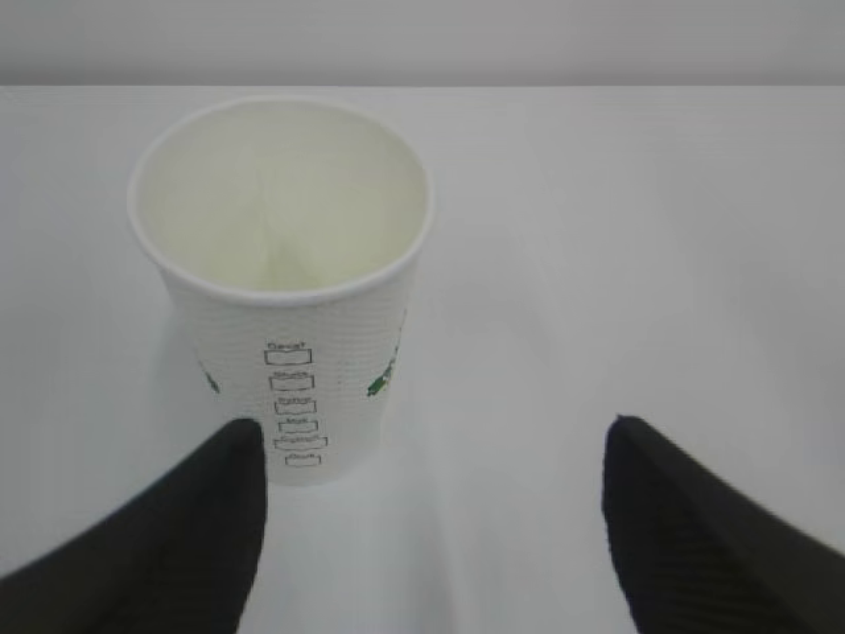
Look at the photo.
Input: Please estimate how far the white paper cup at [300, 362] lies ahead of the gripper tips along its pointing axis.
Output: Approximately 2.1 inches.
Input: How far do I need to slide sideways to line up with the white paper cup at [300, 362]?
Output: Left: 1.4 inches.
